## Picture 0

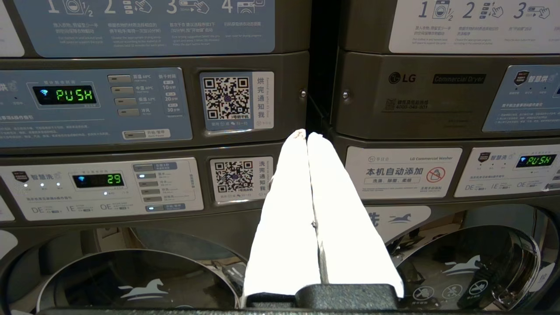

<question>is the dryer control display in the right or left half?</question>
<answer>left</answer>
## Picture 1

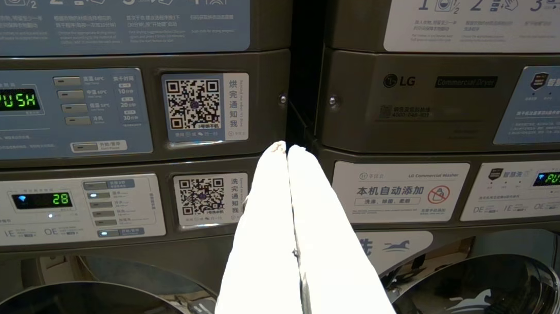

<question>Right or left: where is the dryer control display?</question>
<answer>left</answer>
